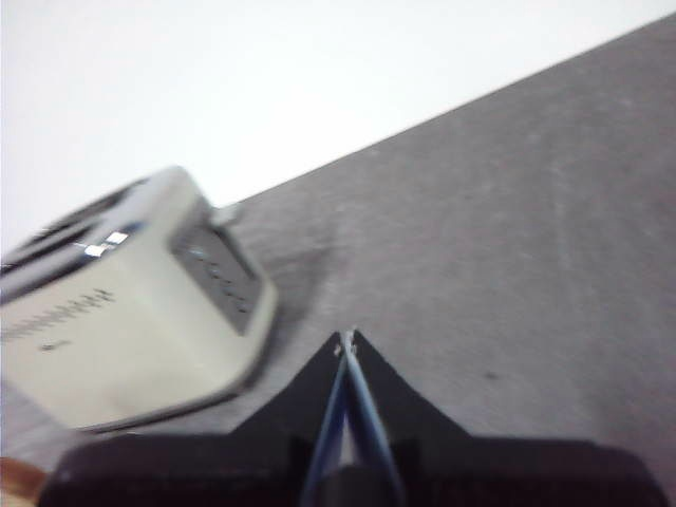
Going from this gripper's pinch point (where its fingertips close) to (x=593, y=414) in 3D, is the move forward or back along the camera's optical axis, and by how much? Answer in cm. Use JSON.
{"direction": "forward", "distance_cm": 14.3}

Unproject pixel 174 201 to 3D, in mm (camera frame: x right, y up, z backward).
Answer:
(-141, 42, -392)

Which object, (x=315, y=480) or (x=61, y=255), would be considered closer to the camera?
(x=315, y=480)

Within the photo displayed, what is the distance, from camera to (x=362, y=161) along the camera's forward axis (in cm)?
74.9

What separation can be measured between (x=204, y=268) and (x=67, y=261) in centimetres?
9.8

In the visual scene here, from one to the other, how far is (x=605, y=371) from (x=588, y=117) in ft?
1.131

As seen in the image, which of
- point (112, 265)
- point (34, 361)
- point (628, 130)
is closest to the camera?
point (112, 265)

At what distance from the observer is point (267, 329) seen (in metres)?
0.454

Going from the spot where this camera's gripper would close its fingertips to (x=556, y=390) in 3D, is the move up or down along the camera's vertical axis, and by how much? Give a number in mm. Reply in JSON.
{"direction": "down", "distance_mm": 54}

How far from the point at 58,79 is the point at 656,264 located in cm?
83.8

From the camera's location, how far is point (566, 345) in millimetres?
309

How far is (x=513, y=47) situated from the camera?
0.662 meters

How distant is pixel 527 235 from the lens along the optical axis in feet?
1.361

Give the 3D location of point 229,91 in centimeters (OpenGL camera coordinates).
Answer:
(-18.0, 24.8, -73.8)

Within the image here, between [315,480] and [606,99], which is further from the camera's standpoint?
[606,99]

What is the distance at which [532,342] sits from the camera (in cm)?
32.3

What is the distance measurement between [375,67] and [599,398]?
22.07 inches

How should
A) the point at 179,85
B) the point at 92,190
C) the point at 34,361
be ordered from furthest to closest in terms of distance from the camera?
the point at 92,190
the point at 179,85
the point at 34,361

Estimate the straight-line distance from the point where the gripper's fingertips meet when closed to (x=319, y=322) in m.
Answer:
0.337

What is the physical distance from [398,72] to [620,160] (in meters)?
0.359

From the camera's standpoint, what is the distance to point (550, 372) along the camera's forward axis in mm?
299

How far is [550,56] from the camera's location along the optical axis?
66.4 cm

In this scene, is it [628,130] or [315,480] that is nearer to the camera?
[315,480]

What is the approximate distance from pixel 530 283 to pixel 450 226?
0.430 ft

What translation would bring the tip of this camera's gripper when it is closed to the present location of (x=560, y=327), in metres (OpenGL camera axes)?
(0.143, -0.022, -0.199)

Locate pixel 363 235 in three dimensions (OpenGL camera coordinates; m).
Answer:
(0.020, 0.020, -0.554)

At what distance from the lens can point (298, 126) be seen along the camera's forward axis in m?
0.758
